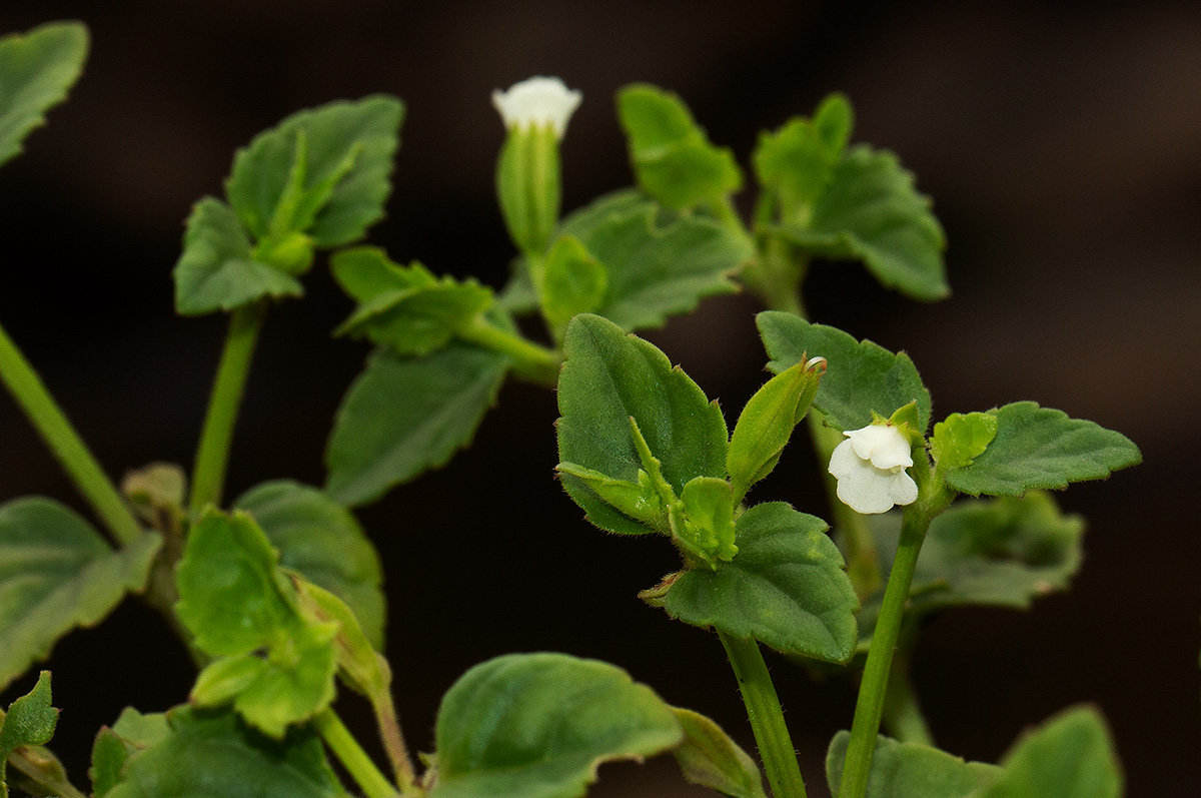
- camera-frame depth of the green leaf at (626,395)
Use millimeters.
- Depth: 127 millimeters.
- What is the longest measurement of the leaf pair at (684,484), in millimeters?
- Roughly 28 millimeters at its longest.
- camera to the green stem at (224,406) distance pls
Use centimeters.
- Approximately 17.0 centimeters.
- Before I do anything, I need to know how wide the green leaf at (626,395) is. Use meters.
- Just about 0.013 meters.
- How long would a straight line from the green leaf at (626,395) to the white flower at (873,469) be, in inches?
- About 0.7 inches.
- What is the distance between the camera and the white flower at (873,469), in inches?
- The depth is 4.8 inches.
